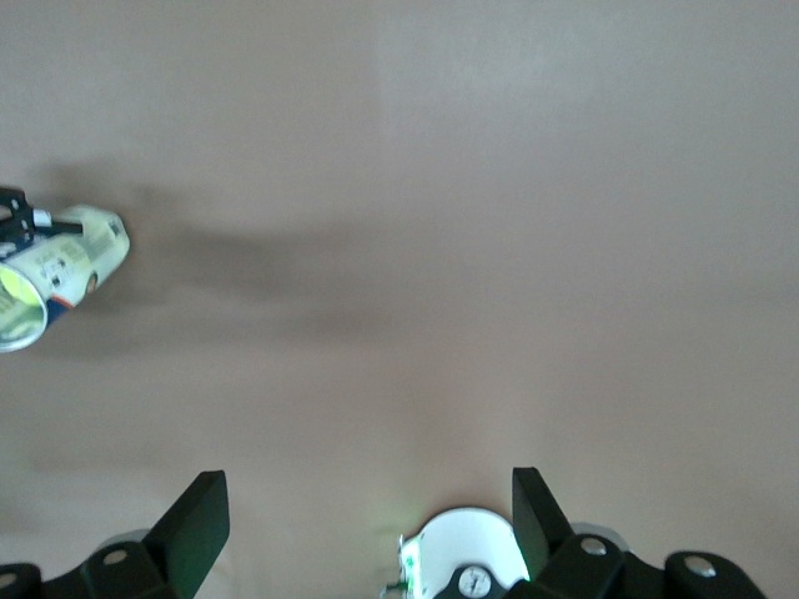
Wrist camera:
I'm trying to aim at the can seen at column 55, row 281 — tell me the sideways and up/down shift. I need it in cm. Answer in JSON. Positive means right and down.
Answer: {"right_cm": -30.2, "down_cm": -4.6}
Report the distance the can seen at column 55, row 281 lies ahead of the fingertips along the gripper's heading. I need it in cm. Answer in JSON.
Answer: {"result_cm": 28.1}
